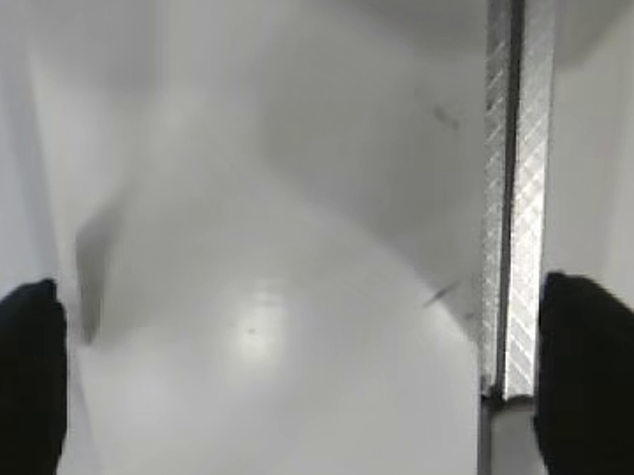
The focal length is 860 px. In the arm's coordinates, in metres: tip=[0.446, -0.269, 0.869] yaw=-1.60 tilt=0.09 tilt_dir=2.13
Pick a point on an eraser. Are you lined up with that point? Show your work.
Eraser: pixel (266, 240)
Spot straight below the gripper: (298, 319)
Error right in the image ≈ -0.004 m
Error up in the image ≈ 0.013 m
Image right, in the arm's axes = (cos(yaw), sin(yaw)) = (cos(-1.60), sin(-1.60)) = (-0.029, -1.000)
Image up, in the arm's axes = (-sin(yaw), cos(yaw)) = (1.000, -0.029)
Move = error right × image right + error up × image up = -0.004 × (-0.029, -1.000) + 0.013 × (1.000, -0.029) = (0.013, 0.004) m
Target = tip + move = (0.446, -0.269) + (0.013, 0.004) = (0.459, -0.265) m
Distance to move = √(0.013² + 0.004²) = 0.014 m
Lined up (within 0.02 m)? 0.014 < 0.02, so yes
